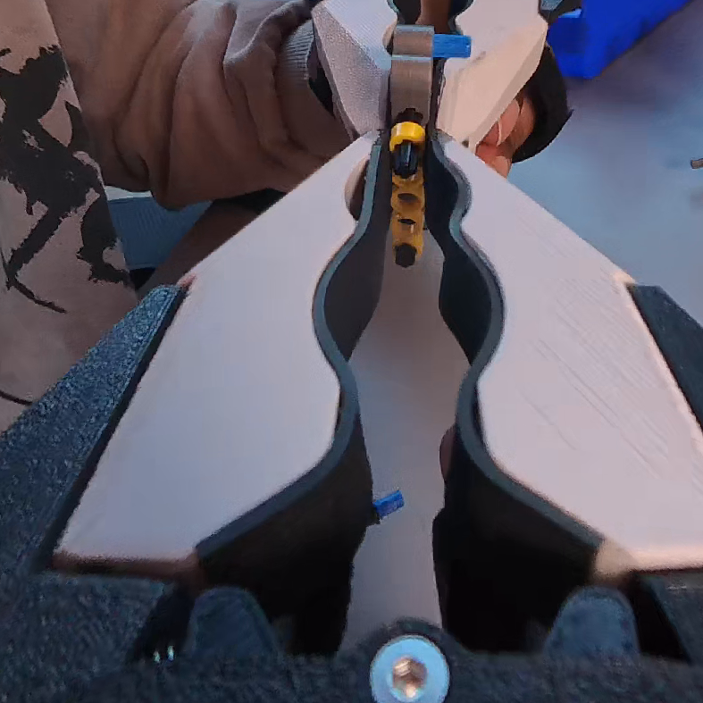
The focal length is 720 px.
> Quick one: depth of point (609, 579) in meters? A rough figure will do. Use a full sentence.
The depth of point (609, 579) is 0.07 metres.
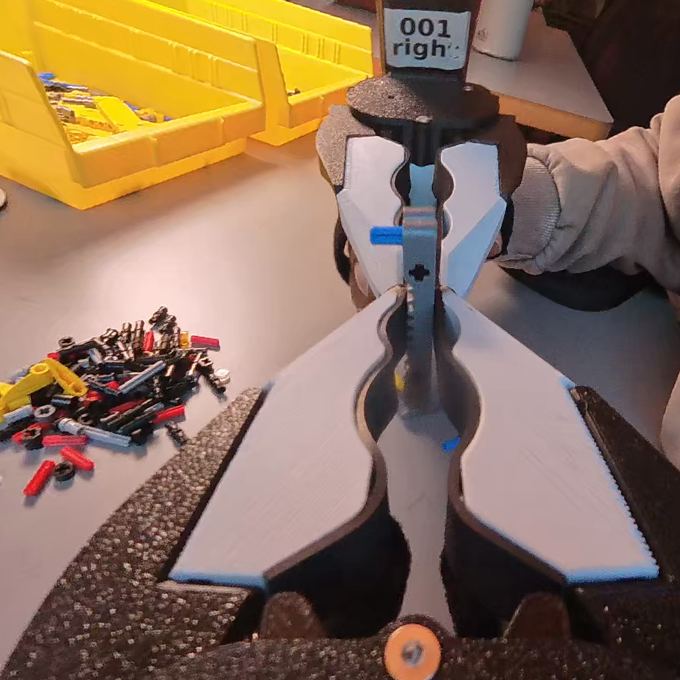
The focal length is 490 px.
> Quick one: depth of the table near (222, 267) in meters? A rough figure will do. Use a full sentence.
The depth of the table near (222, 267) is 0.37 metres.
